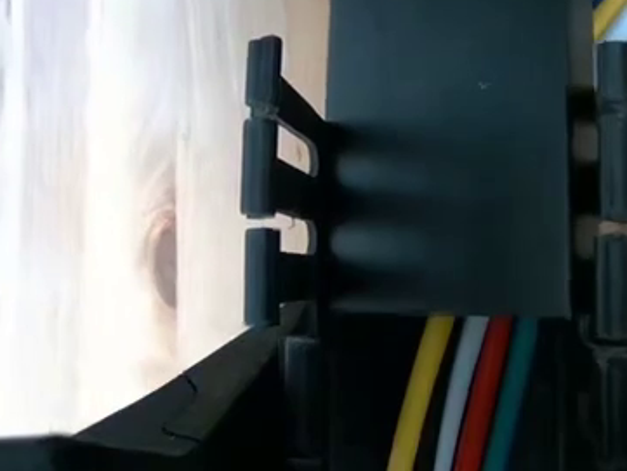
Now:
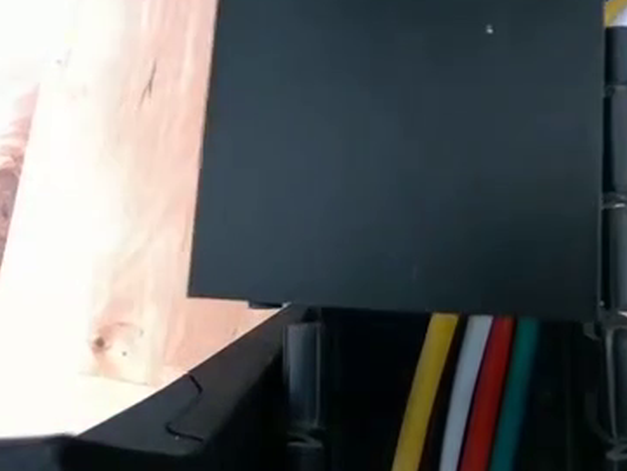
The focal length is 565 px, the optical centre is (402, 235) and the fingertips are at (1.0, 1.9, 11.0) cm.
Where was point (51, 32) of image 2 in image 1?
[175, 115]
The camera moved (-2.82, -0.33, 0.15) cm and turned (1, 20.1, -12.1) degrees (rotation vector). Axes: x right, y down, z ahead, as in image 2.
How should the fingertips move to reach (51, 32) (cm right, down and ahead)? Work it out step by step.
Match in image 1: (175, 115)
Lens distortion: small
Corrected for the turn = (175, 115) rotated by (-1, -20.1, 12.1) degrees = (-62, 19)
Disparity in x = -62 - 51 = -113 px
Pixels from centre = -62 - 402 = -464 px
Depth = (focal length * move right - pixels from centre * move ahead) / disparity = (565 * (-2.82) - (-464) * 0.15) / (-113) = (-1593.3 - (-69.6)) / (-113) = -1523.7 / (-113) = 13.5 cm
Right of the camera = (x - centre x) * depth / focal length = (51 - 402) * 13.5 / 565 = -8.4 cm
Down from the camera = (y - centre y) * depth / focal length = (32 - 235) * 13.5 / 565 = -4.9 cm
Offset = (right, down, depth) - fingertips = (-8.4, -4.9, 13.5) - (1.0, 1.9, 11.0) = (-9.4, -6.8, 2.5) cm
Between the fingers? no
